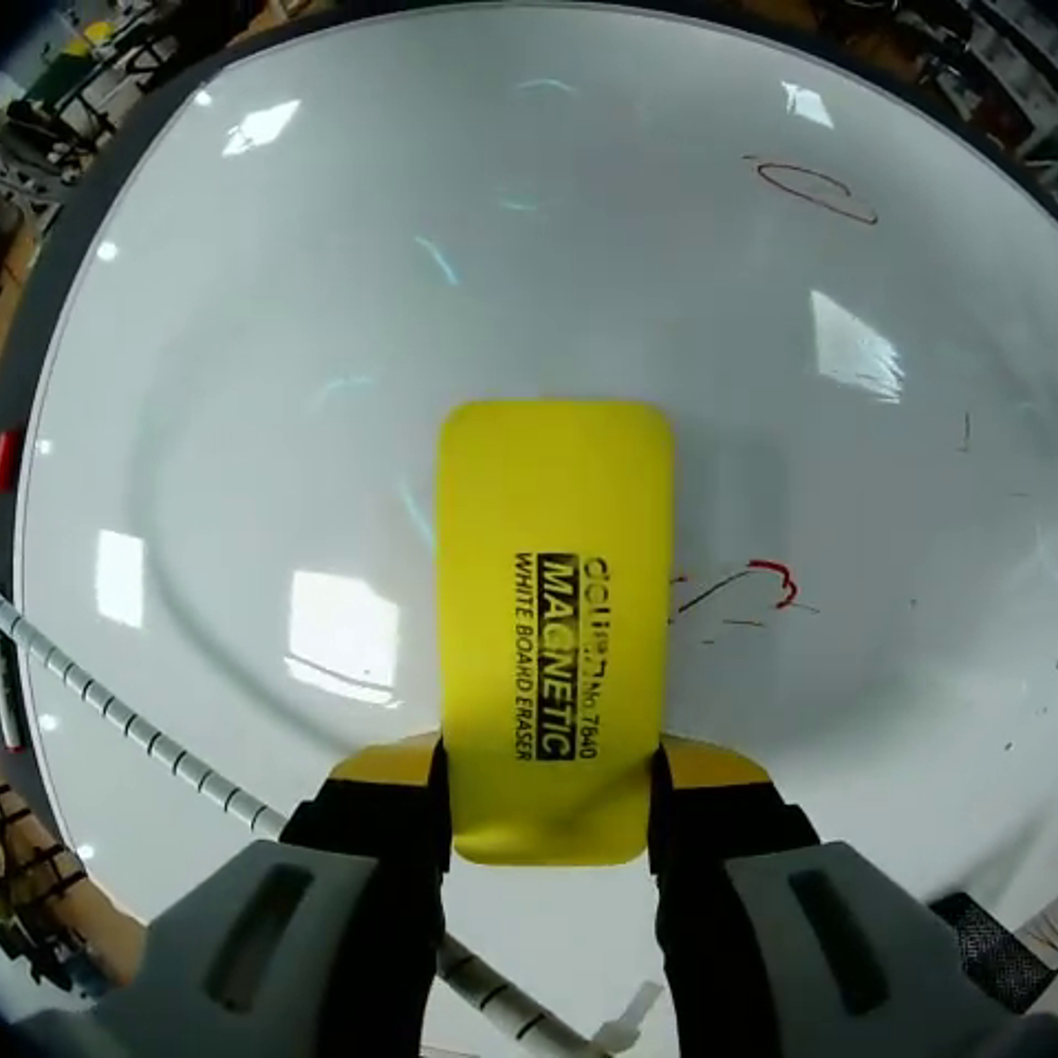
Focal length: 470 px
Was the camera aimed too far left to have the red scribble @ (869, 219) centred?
Yes.
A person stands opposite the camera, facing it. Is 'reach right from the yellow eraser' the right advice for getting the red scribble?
No.
